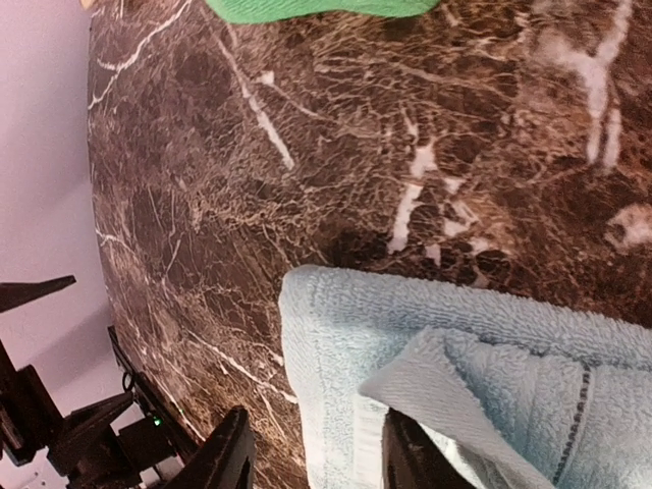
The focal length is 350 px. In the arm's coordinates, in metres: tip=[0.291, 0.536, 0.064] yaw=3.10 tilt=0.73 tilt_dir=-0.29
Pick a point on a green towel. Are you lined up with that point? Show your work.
Green towel: pixel (250, 15)
Where the gripper would land, going straight down: (372, 377)
Gap right in the image ≈ -0.047 m
Gap up in the image ≈ 0.124 m
Image right, in the arm's axes = (cos(yaw), sin(yaw)) = (cos(3.10), sin(3.10)) = (-0.999, 0.042)
Image up, in the arm's axes = (-sin(yaw), cos(yaw)) = (-0.042, -0.999)
Move = gap right · image right + gap up · image up = -0.047 · (-0.999, 0.042) + 0.124 · (-0.042, -0.999) = (0.042, -0.126) m
Goal = tip + move = (0.291, 0.536) + (0.042, -0.126) = (0.333, 0.410) m
Length of the move = √(0.042² + (-0.126)²) = 0.133 m
Lined up (within 0.02 m)? 0.133 ≥ 0.02, so no
